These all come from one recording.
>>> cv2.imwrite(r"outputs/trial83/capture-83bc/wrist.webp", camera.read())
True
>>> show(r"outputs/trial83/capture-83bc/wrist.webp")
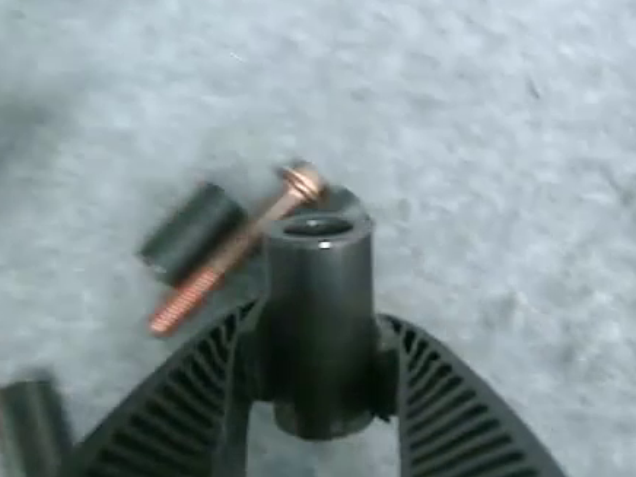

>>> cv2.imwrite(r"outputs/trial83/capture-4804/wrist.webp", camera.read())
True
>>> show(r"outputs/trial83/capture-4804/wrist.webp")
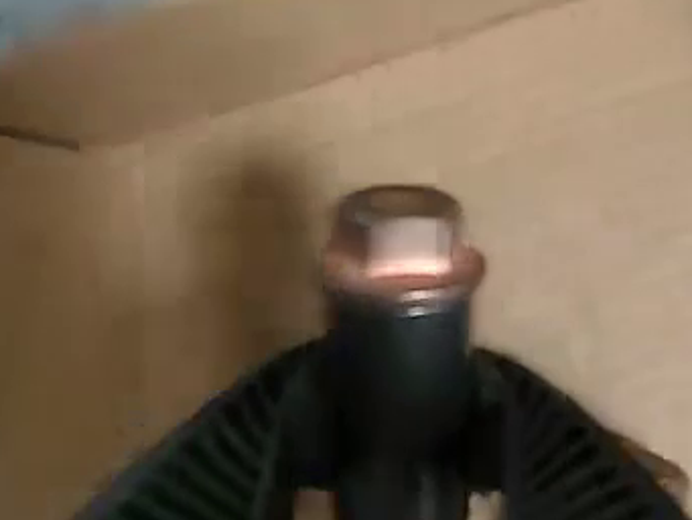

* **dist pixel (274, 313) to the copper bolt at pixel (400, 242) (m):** 0.061
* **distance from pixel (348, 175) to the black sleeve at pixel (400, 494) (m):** 0.064
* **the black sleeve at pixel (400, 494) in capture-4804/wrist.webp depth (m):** 0.118
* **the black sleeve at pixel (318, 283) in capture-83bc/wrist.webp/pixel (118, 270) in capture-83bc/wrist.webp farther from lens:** pixel (118, 270) in capture-83bc/wrist.webp
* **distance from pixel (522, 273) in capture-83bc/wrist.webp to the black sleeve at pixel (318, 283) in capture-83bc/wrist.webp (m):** 0.109
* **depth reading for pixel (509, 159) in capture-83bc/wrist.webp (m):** 0.221
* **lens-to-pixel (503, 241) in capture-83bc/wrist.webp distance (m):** 0.206
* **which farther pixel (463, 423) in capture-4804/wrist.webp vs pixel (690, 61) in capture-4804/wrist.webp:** pixel (690, 61) in capture-4804/wrist.webp
